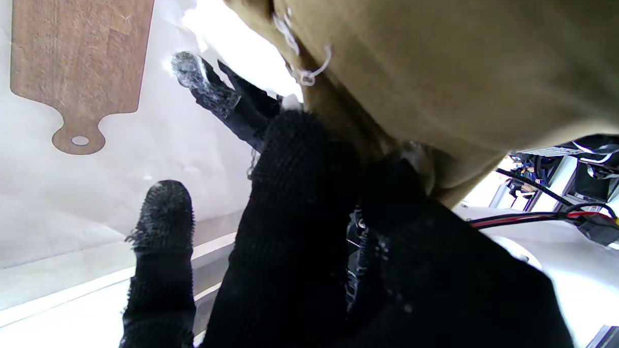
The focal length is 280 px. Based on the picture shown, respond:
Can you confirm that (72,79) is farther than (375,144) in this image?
Yes

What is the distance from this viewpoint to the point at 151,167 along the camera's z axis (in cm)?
49.9

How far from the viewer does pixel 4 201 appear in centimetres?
32.8

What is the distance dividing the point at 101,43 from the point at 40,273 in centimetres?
34.7

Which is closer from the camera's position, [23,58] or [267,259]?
[267,259]

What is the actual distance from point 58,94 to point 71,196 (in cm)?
15.0

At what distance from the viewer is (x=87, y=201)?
16.53 inches

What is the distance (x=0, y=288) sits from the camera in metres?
0.344

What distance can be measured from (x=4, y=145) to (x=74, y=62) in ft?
0.437

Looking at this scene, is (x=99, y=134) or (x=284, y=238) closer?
(x=284, y=238)

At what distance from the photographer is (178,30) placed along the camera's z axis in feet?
1.528

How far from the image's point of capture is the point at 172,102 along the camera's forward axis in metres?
0.497

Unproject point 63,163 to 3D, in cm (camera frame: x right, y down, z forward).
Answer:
(-35.3, -1.5, 37.8)

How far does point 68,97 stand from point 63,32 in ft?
0.264

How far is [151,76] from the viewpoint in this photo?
1.480 ft

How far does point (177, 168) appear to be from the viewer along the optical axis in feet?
1.797

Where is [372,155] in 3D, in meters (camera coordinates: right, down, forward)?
(0.019, -0.006, 0.087)

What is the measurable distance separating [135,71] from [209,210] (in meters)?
0.347

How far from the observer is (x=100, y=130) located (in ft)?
1.346

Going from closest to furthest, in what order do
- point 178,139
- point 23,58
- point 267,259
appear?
point 267,259, point 23,58, point 178,139

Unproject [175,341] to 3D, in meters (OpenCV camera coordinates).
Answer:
(-0.042, 0.052, 0.083)

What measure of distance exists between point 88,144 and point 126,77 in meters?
0.118

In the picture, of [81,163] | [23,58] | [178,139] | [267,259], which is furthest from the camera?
[178,139]
